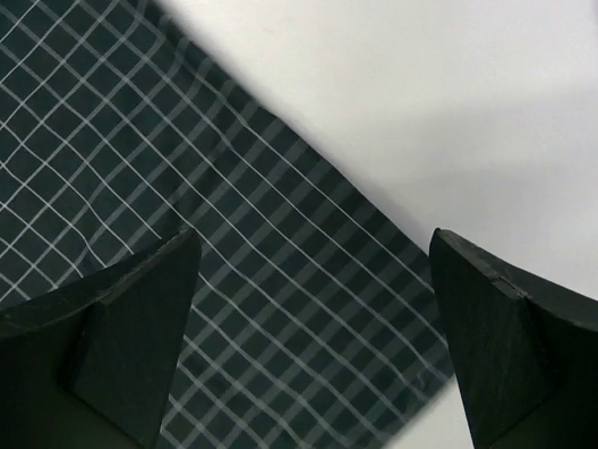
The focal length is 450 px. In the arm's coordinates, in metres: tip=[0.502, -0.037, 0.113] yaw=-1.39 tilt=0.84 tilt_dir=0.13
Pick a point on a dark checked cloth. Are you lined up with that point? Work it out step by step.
Dark checked cloth: at (124, 132)
Spot straight below the gripper: (306, 210)
Offset right in the image ≈ -0.098 m
Offset up in the image ≈ 0.043 m
Image right, in the arm's axes = (cos(yaw), sin(yaw)) = (cos(-1.39), sin(-1.39)) = (0.180, -0.984)
Image up, in the arm's axes = (-sin(yaw), cos(yaw)) = (0.984, 0.180)
Move = offset right · image right + offset up · image up = -0.098 · (0.180, -0.984) + 0.043 · (0.984, 0.180) = (0.025, 0.104) m
New position = tip + move = (0.502, -0.037) + (0.025, 0.104) = (0.527, 0.067) m
Length of the move = √(0.025² + 0.104²) = 0.107 m
Lined up (within 0.02 m)? 0.107 ≥ 0.02, so no
